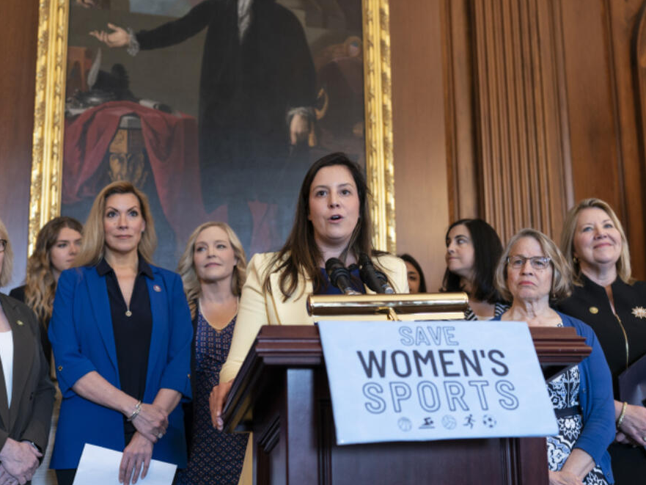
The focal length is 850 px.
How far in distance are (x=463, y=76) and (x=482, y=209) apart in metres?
0.97

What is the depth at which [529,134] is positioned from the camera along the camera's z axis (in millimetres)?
5976

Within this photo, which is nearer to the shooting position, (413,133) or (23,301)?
(23,301)

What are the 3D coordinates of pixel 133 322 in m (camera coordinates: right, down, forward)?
(-0.79, 0.33, 3.56)

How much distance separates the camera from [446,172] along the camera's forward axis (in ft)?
19.1

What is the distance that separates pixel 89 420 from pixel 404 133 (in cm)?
317

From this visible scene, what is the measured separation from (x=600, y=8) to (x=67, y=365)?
16.1ft

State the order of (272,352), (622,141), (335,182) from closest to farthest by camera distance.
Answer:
(272,352)
(335,182)
(622,141)

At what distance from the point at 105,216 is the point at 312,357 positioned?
2.41 meters

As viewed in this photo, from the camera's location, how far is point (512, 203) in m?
5.84

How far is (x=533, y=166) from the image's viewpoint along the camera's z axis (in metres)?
5.93

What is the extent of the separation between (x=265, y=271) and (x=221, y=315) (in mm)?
1682

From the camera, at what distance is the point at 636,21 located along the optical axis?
21.1 ft

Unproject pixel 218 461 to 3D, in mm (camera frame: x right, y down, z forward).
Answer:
(-445, 933, 3648)

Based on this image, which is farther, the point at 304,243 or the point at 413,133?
the point at 413,133

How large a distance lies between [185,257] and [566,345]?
9.41 feet

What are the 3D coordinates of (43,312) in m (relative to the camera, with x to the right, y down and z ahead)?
(-1.34, 0.34, 4.06)

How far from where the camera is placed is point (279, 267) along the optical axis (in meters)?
2.38

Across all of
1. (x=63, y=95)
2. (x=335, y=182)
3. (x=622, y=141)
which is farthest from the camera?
(x=622, y=141)

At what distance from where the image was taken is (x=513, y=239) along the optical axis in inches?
133

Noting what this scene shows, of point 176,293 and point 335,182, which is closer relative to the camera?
point 335,182

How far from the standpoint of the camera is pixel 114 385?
3.46 meters

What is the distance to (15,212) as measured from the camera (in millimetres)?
5065
